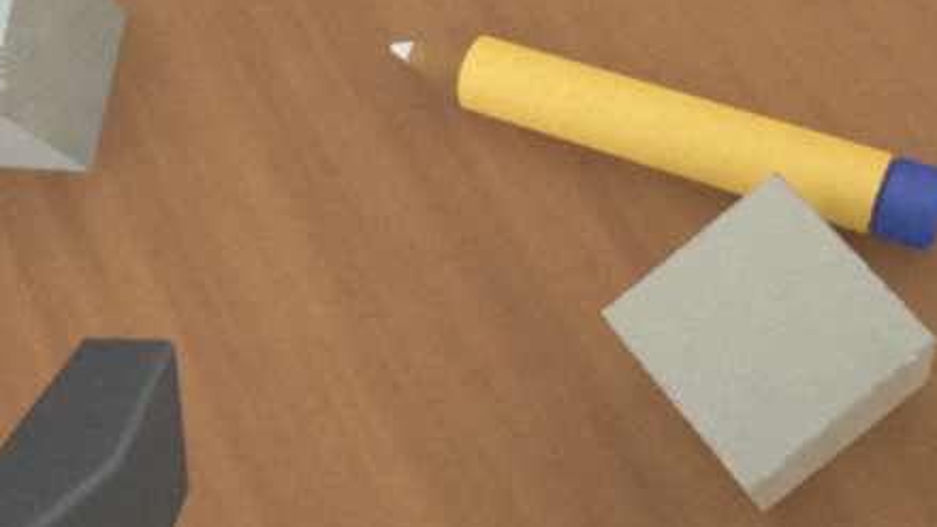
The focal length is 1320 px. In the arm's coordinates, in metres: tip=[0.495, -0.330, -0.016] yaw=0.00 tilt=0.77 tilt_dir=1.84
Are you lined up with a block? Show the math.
Block: at (773, 340)
Spot straight below the gripper: (651, 480)
Offset right in the picture ≈ 0.019 m
Offset up in the picture ≈ 0.013 m
Picture right, in the arm's axes = (cos(yaw), sin(yaw)) = (cos(0.00), sin(0.00)) = (1.000, 0.000)
Picture up, in the arm's axes = (-sin(yaw), cos(yaw)) = (0.000, 1.000)
Move = offset right × picture right + offset up × picture up = 0.019 × (1.000, 0.000) + 0.013 × (0.000, 1.000) = (0.019, 0.013) m
Target = tip + move = (0.495, -0.330) + (0.019, 0.013) = (0.514, -0.317) m
Distance to move = √(0.019² + 0.013²) = 0.023 m
Lined up (within 0.02 m)? 0.023 ≥ 0.02, so no
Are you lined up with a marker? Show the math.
Marker: at (690, 135)
Spot straight below the gripper: (651, 480)
Offset right in the picture ≈ 0.008 m
Offset up in the picture ≈ 0.046 m
Picture right, in the arm's axes = (cos(yaw), sin(yaw)) = (cos(0.00), sin(0.00)) = (1.000, 0.000)
Picture up, in the arm's axes = (-sin(yaw), cos(yaw)) = (0.000, 1.000)
Move = offset right × picture right + offset up × picture up = 0.008 × (1.000, 0.000) + 0.046 × (0.000, 1.000) = (0.008, 0.046) m
Target = tip + move = (0.495, -0.330) + (0.008, 0.046) = (0.503, -0.284) m
Distance to move = √(0.008² + 0.046²) = 0.047 m
Lined up (within 0.02 m)? 0.047 ≥ 0.02, so no
